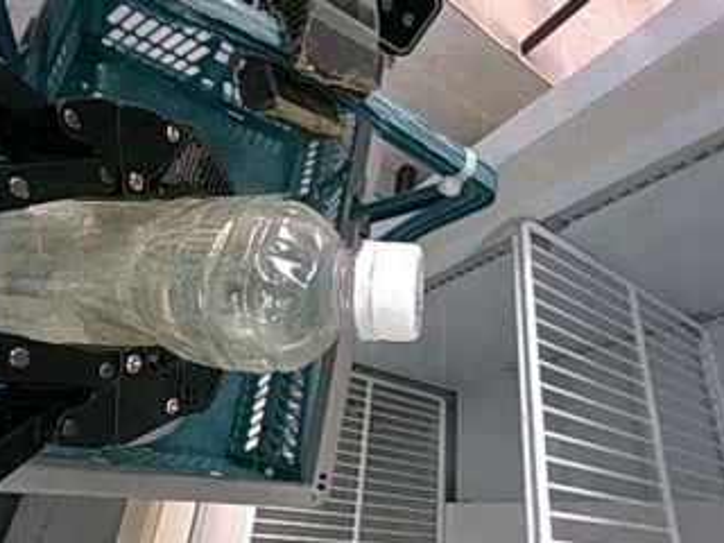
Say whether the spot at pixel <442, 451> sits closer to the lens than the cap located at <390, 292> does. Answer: no
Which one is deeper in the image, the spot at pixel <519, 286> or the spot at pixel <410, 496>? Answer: spot at pixel <410, 496>
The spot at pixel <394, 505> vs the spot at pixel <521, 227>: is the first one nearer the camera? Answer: no
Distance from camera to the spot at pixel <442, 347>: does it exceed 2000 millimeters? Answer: no
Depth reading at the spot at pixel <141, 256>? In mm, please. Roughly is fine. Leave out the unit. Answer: 146
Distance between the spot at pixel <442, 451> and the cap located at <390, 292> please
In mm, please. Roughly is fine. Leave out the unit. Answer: 768
